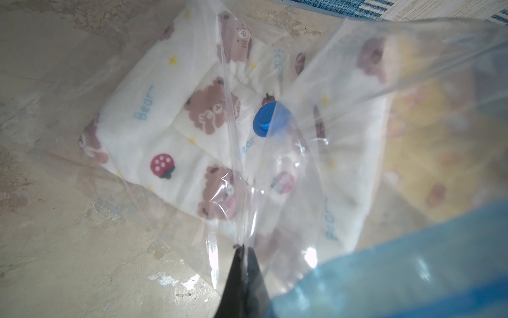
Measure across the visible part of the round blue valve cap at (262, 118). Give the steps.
Actual size ≈ 5.0 cm
Edges: (257, 135), (267, 103)
Size in pixels = sqrt((267 - 257)^2 + (135 - 103)^2) = 34 px
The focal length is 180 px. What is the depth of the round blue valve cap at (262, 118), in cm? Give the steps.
Depth = focal length * actual size / size in pixels = 180 * 5.0 / 34 = 26.5 cm
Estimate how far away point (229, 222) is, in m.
0.271
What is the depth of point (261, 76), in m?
0.308
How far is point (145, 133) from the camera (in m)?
0.256
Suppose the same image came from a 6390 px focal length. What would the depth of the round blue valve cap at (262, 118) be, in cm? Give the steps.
Depth = focal length * actual size / size in pixels = 6390 * 5.0 / 34 = 939.7 cm
